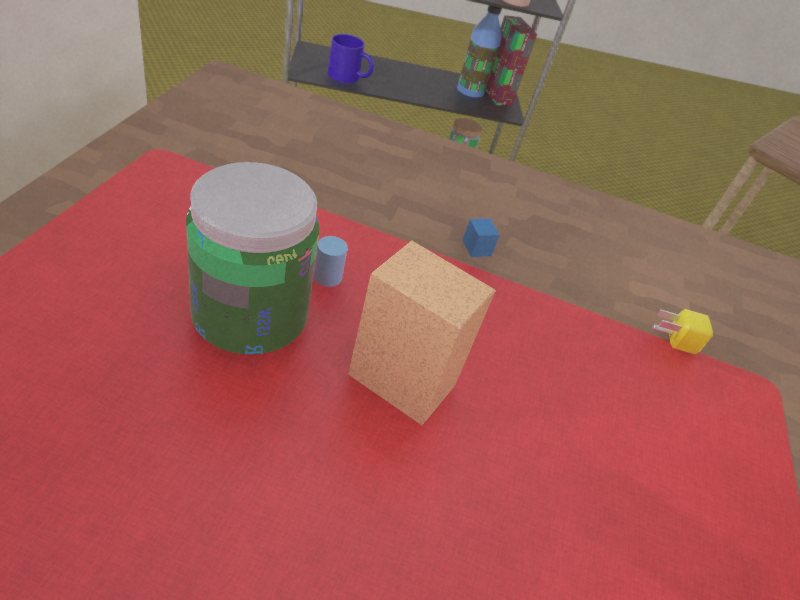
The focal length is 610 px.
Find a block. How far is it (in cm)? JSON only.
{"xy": [480, 237], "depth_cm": 52.6}
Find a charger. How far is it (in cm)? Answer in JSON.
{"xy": [686, 330], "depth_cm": 49.0}
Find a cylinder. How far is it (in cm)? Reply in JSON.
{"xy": [330, 261], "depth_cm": 46.0}
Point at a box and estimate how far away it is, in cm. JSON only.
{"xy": [417, 329], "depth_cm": 35.8}
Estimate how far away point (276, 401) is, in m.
0.395
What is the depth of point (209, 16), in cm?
262.2
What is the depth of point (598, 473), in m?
0.405
